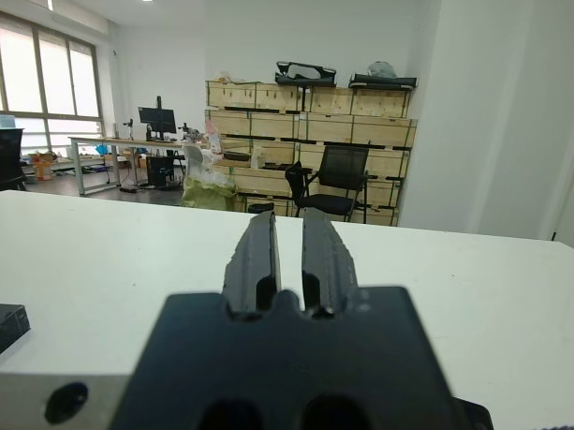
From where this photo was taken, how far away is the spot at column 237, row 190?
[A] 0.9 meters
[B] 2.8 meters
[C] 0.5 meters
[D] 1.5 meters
[B] 2.8 meters
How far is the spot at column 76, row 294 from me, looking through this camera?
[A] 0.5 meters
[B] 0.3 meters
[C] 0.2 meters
[B] 0.3 meters
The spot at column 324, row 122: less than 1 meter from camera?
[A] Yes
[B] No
[B] No
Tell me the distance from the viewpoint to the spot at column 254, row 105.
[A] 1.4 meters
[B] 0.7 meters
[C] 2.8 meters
[C] 2.8 meters
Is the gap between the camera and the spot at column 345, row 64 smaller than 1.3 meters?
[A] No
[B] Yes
[A] No
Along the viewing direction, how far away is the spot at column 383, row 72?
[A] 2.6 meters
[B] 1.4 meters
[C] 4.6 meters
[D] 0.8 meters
[A] 2.6 meters
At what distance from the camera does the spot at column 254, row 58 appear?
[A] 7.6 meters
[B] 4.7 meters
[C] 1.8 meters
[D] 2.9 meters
[D] 2.9 meters
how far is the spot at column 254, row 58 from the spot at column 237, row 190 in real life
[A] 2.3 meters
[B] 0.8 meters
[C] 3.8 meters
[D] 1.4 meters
[D] 1.4 meters
